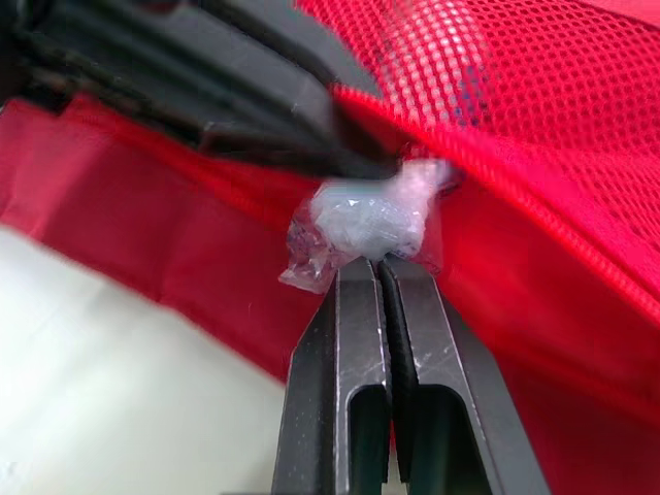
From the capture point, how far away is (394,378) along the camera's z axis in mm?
64

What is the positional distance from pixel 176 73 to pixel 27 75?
0.121ft

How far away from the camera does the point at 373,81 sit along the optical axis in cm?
8.2

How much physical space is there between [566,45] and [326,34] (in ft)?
0.275

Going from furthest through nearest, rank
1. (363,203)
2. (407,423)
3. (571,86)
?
(571,86) > (363,203) > (407,423)

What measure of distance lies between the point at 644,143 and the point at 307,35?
9.8 centimetres

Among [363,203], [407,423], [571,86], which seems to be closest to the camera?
[407,423]

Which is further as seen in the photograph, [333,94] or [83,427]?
[83,427]

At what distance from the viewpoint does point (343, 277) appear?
78 millimetres

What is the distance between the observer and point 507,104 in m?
0.106

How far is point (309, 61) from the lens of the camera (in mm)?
74

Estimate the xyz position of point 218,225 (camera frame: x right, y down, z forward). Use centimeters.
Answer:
(-3.2, -0.6, 11.5)

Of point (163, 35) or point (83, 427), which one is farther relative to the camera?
point (83, 427)

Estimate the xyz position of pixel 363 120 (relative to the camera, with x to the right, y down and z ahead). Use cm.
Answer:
(0.6, -2.5, 8.1)

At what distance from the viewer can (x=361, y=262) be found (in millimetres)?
87

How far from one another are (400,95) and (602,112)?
58 mm

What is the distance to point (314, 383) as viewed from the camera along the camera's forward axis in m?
0.060

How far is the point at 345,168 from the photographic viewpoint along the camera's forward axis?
8.6 centimetres

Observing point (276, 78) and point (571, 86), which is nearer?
point (276, 78)

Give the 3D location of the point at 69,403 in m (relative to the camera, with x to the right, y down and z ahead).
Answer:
(-0.073, 0.044, 0.111)

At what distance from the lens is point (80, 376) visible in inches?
4.45
